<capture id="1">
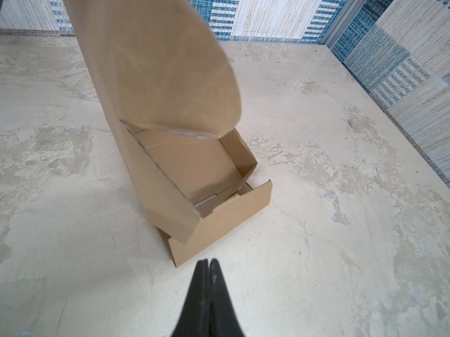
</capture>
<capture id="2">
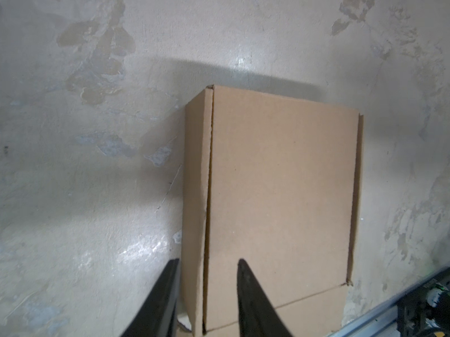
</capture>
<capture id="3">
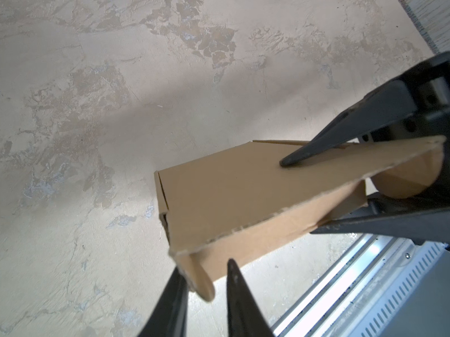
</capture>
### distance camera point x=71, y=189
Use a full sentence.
Seen from the camera, point x=71, y=189 lies at a depth of 25.5cm.

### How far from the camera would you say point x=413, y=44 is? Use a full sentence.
In camera coordinates, point x=413, y=44 has a depth of 49.9cm.

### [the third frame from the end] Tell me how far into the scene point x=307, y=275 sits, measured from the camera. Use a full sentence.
The camera is separated from point x=307, y=275 by 27.7cm.

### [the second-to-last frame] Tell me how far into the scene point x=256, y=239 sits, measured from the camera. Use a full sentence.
The depth of point x=256, y=239 is 14.1cm.

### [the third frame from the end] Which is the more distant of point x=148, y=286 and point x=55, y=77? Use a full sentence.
Of the pair point x=148, y=286 and point x=55, y=77, the one farther out is point x=55, y=77.

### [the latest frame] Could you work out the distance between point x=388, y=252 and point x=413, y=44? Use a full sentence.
Point x=388, y=252 and point x=413, y=44 are 46.8cm apart.

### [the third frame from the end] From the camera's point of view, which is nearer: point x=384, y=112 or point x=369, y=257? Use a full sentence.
The nearer to the camera, of point x=384, y=112 and point x=369, y=257, is point x=369, y=257.

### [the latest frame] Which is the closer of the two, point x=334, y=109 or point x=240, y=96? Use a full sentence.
The nearer to the camera, of point x=334, y=109 and point x=240, y=96, is point x=240, y=96.

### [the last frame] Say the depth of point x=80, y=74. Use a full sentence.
Point x=80, y=74 lies at roughly 27.7cm from the camera.

